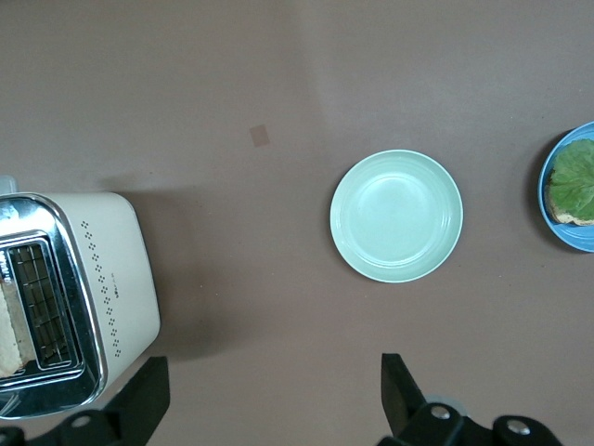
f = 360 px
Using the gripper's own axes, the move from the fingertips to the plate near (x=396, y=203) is 6.2 inches to the right, 2.5 inches up and 15.4 inches forward.
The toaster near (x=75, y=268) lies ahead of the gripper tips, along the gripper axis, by 8.6 inches.
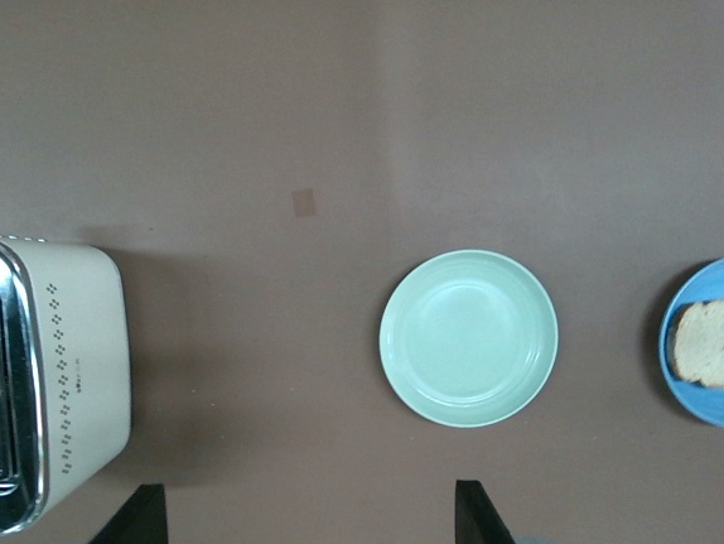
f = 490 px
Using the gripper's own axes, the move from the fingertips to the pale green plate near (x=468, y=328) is 5.9 inches to the right, 0.2 inches up and 15.5 inches forward.
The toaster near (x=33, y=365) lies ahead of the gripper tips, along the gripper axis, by 8.7 inches.
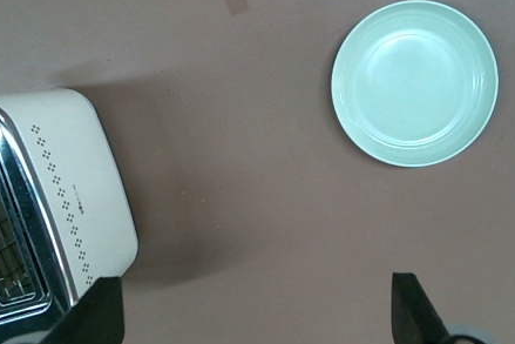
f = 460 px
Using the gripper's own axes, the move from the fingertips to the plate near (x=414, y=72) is 6.4 inches to the right, 3.0 inches up and 15.8 inches forward.
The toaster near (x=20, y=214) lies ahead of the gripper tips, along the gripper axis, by 9.4 inches.
